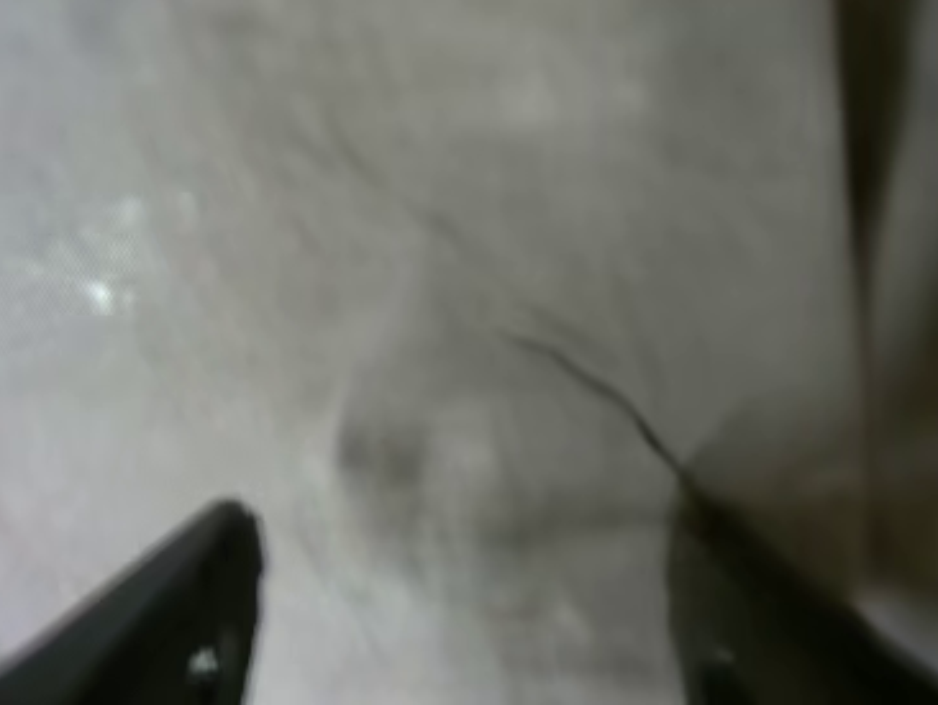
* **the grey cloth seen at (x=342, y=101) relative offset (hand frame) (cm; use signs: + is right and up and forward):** [-1.6, 4.2, 3.5]
